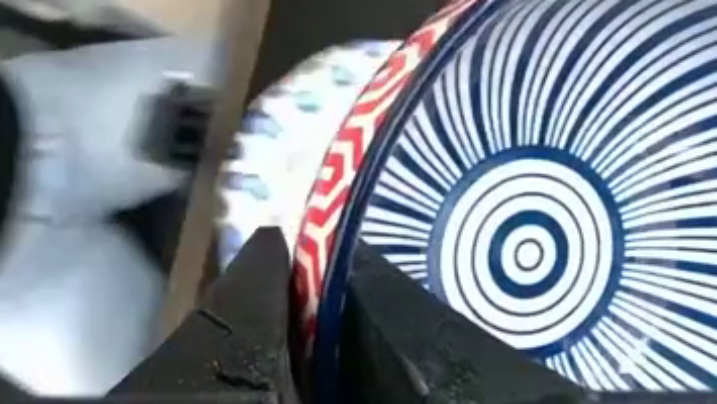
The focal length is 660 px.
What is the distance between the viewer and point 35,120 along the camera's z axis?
72.3 centimetres

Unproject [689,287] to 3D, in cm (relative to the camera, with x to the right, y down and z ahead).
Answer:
(7.0, 1.8, 15.4)

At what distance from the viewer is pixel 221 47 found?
482 mm

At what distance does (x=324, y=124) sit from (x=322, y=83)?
26 mm

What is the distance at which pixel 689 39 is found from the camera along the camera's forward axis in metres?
0.14

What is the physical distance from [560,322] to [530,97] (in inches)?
1.98

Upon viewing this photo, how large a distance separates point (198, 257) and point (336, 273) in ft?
1.24

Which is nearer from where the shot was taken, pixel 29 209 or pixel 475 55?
pixel 475 55

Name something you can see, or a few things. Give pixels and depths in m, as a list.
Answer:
- small bowl [582, 156]: 0.148 m

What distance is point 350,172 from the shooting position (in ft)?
0.31

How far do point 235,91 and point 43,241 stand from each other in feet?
1.29

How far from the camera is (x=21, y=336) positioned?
72.8 cm

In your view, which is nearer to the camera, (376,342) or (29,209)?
(376,342)

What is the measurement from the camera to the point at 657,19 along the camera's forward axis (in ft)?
0.44

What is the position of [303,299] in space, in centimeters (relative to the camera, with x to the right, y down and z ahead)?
(-0.8, 1.3, 9.2)

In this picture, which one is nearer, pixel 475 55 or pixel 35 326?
pixel 475 55

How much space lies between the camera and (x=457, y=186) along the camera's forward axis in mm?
140

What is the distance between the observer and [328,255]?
0.09 meters
